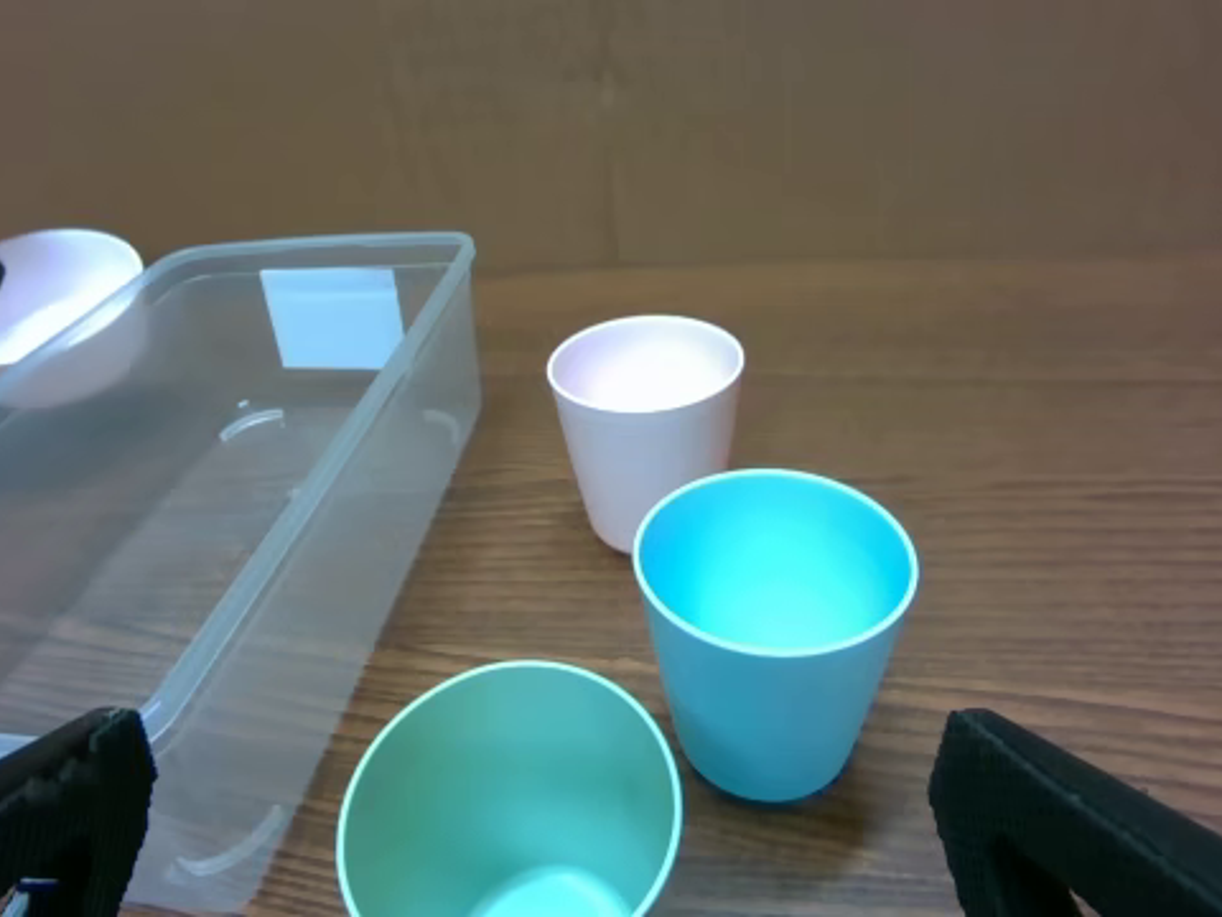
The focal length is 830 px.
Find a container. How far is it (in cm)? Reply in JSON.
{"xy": [138, 546], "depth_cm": 41.2}
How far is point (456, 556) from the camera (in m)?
0.375
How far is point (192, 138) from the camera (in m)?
0.631
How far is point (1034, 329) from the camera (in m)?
0.471
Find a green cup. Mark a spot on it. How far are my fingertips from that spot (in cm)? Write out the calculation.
Where the fingertips would meet: at (528, 758), depth ≈ 9.5 cm
Green cup: at (512, 816), depth ≈ 23.0 cm
Forward = object depth - fingertip depth = 23.0 - 9.5 = 13.5 cm
Right of the fingertips ≈ -0.5 cm
Down from the fingertips ≈ 6.6 cm
Total distance = √(forward² + right² + down²) = √(13.5² + (-0.5)² + 6.6²) = 15.0 cm
